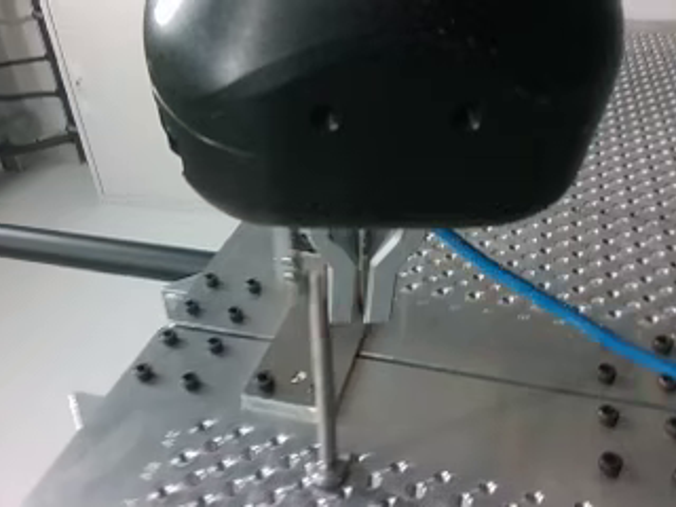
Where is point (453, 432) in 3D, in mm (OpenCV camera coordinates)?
(56, 87, 316)

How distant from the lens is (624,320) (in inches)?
15.00

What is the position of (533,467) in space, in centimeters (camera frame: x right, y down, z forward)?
(8.9, 9.8, 29.7)

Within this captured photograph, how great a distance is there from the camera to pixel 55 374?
4.493 ft

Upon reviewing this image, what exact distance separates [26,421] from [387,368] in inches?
45.43

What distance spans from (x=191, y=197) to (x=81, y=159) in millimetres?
569

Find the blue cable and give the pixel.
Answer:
(586,328)

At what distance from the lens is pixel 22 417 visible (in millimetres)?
1275

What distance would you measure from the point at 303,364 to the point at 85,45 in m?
1.596

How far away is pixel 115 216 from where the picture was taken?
1.882 meters

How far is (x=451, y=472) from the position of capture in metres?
0.296

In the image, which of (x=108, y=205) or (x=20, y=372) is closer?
(x=20, y=372)

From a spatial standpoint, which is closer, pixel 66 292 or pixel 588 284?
pixel 588 284

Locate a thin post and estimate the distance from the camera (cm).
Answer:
[317, 381], 26.3 cm

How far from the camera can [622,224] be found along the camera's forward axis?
467 mm

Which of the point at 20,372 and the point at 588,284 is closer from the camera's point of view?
the point at 588,284

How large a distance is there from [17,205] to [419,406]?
194.4 centimetres

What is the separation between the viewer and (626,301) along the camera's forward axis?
39.6 centimetres

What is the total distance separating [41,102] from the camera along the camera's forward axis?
208.1cm
